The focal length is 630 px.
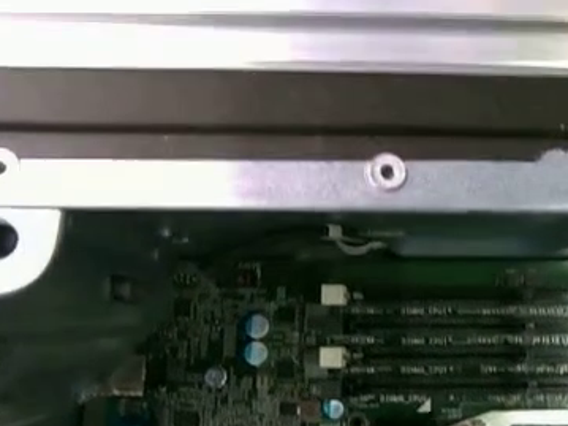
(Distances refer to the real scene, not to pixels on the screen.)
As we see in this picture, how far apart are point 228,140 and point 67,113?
0.021 m

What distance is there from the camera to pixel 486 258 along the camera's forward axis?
0.225 meters

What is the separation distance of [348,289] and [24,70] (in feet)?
0.520

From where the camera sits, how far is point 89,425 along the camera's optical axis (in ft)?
0.665

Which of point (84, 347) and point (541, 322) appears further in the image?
point (541, 322)

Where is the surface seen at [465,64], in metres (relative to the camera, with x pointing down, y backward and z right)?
(-0.063, -0.256, 0.077)

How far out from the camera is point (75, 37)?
268mm

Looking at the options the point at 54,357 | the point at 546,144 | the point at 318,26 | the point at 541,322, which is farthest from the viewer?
the point at 318,26

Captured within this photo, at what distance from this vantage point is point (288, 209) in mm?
82

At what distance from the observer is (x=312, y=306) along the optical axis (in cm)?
22.4

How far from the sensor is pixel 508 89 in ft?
0.265

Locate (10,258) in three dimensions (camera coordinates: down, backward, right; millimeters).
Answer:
(6, -85, -35)

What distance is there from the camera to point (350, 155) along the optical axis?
82mm

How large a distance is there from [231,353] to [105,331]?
86 mm

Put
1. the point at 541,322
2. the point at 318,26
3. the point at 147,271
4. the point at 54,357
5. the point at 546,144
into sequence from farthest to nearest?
the point at 318,26 → the point at 541,322 → the point at 147,271 → the point at 54,357 → the point at 546,144

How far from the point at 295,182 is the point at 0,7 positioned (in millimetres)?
239

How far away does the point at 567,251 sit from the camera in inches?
8.47

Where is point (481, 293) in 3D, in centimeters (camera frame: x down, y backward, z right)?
(3.0, -22.3, 7.2)

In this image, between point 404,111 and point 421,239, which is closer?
point 404,111

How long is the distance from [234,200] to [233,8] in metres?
0.202

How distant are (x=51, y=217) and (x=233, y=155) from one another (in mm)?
25

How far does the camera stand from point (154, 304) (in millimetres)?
175
